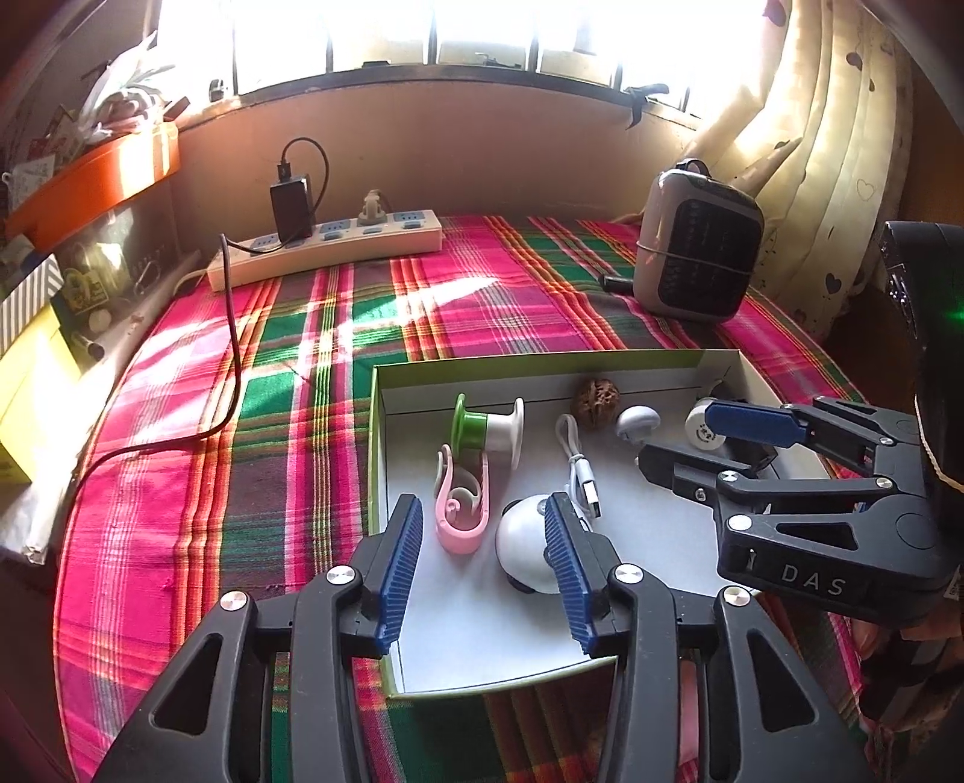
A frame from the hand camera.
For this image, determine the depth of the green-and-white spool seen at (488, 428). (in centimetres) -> 16.6 cm
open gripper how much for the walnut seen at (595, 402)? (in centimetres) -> 2.7 cm
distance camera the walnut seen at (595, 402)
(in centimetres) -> 18.6 cm
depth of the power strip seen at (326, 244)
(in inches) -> 12.4 in
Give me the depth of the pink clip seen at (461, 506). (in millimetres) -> 151 mm
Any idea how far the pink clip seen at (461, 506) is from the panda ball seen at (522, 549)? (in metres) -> 0.032 m
